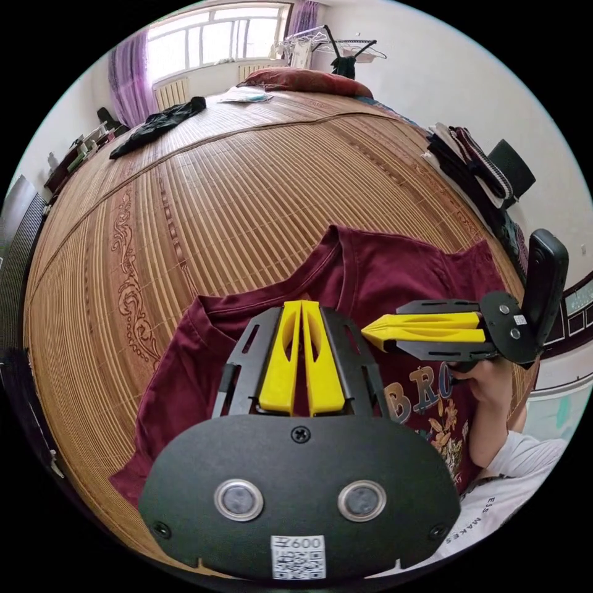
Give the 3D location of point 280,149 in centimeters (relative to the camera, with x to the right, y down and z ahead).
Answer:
(-4.1, -34.4, 30.5)

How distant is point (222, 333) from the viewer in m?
0.179

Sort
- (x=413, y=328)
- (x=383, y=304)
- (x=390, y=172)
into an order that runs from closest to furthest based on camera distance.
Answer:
(x=413, y=328) < (x=383, y=304) < (x=390, y=172)

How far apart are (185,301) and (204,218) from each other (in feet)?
0.438

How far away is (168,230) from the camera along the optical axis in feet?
0.718

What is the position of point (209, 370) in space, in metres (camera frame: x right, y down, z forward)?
(-0.104, 0.081, 0.178)

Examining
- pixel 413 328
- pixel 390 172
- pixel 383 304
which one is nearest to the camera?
pixel 413 328

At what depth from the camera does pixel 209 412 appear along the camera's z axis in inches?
6.48

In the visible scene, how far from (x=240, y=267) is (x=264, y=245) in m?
0.045

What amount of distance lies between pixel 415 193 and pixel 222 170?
44.0 centimetres

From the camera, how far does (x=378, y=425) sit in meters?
0.047

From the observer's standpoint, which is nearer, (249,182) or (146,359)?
(146,359)

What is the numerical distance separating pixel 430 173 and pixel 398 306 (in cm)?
46.5

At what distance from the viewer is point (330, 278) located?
22.6cm

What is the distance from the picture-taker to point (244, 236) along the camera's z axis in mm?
232

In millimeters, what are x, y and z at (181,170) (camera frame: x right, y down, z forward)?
(-251, -280, 257)

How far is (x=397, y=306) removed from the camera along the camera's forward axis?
23.1cm

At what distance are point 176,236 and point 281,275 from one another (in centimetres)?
17.8

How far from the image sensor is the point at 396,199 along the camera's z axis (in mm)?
305

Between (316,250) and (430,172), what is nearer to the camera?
(316,250)

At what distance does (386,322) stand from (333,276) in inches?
3.54

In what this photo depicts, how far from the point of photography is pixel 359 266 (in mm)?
234

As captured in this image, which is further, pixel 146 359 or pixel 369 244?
pixel 369 244
